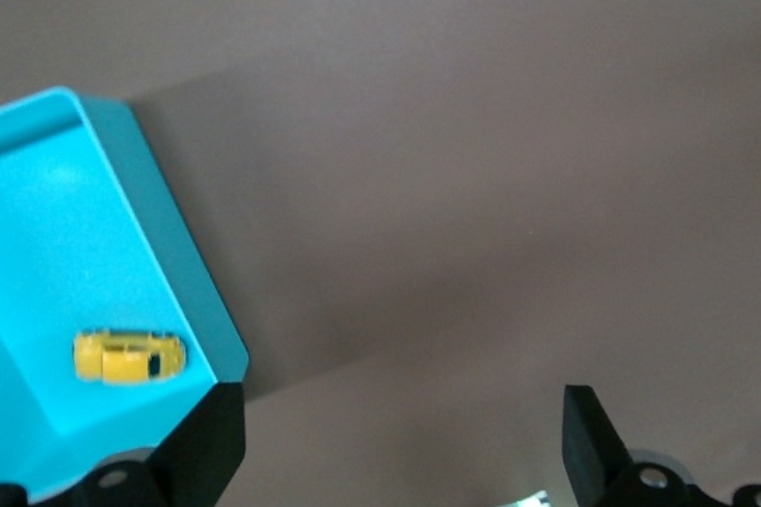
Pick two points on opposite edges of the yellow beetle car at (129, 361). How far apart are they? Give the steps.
Actual span ≈ 4.9 cm
Edge pixels: (129, 332), (129, 382)
Span in pixels = 382 − 332 = 50 px
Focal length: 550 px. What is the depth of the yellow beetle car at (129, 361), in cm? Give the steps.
Depth = focal length × actual span / span in pixels = 550 × 4.9 / 50 = 53.9 cm
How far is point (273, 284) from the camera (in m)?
0.566
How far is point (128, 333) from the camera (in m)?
0.551
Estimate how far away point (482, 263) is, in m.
0.582
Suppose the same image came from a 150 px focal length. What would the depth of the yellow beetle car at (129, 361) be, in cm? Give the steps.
Depth = focal length × actual span / span in pixels = 150 × 4.9 / 50 = 14.7 cm
